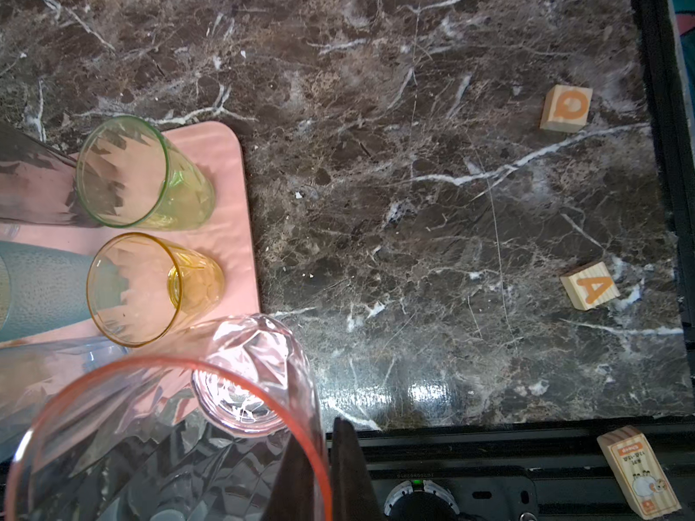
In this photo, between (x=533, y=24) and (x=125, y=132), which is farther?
(x=533, y=24)

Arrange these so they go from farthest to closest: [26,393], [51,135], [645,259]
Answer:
[51,135] → [645,259] → [26,393]

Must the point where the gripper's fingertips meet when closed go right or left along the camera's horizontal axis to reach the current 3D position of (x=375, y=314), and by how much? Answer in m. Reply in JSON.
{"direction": "right", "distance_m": 0.036}

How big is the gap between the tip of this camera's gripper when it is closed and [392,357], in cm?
20.9

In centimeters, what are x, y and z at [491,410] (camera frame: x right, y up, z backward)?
(13.2, -13.1, -28.4)

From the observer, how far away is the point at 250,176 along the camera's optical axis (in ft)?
1.008

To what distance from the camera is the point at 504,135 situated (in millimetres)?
293

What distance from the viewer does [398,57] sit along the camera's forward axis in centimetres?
30.2

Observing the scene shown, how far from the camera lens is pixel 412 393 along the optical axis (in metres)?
0.288

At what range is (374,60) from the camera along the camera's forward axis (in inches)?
11.95

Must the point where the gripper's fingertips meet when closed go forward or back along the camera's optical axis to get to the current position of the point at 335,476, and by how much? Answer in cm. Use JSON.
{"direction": "back", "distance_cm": 2.6}

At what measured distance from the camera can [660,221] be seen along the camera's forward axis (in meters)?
0.282

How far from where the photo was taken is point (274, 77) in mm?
310

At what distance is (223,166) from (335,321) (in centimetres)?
19.5

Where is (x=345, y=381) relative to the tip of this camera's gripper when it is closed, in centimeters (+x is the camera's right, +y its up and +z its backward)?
(0.8, -6.1, -20.0)

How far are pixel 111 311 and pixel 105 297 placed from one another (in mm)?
12

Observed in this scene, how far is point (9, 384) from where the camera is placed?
19.1 cm

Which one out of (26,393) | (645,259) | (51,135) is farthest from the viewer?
(51,135)

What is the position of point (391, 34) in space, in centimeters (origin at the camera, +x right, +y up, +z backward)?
(4.1, 21.0, -30.4)

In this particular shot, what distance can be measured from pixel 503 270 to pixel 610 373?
121mm

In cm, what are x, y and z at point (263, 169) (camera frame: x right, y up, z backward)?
(-9.0, 8.9, -30.7)

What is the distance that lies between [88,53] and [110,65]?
0.035 metres

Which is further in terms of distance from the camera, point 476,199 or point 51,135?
point 51,135

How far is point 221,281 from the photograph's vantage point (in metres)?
0.292

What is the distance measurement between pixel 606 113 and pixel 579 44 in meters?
0.064

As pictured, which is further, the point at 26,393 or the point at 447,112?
the point at 447,112

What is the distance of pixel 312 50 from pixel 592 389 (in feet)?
1.318
